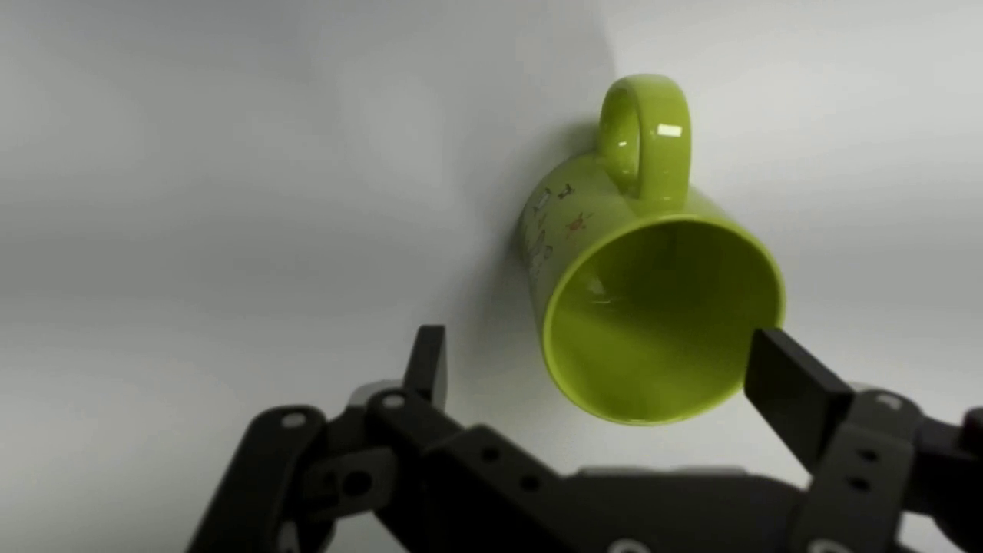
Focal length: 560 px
Is the mug @ column 660, row 307 more than 10 cm in width? no
If you measured the mug @ column 660, row 307 with a tape, what would you get along its longest side? 11.8 cm
